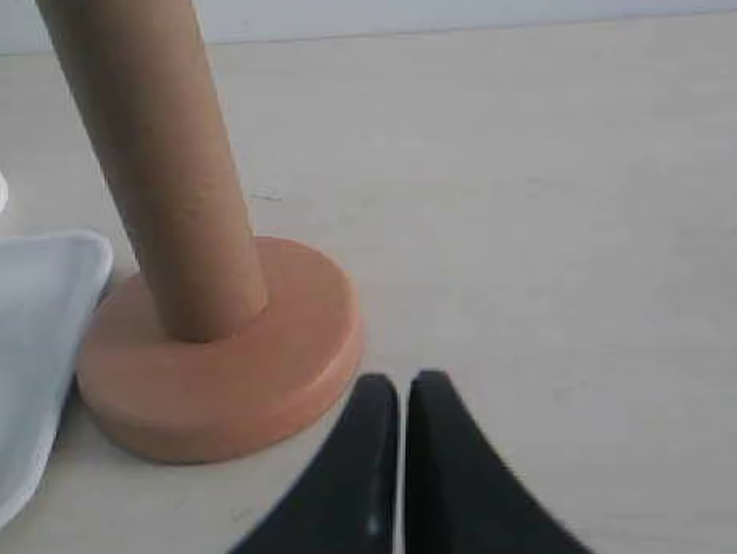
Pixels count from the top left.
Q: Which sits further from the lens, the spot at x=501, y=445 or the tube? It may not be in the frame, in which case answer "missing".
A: the spot at x=501, y=445
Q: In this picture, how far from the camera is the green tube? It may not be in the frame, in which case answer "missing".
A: missing
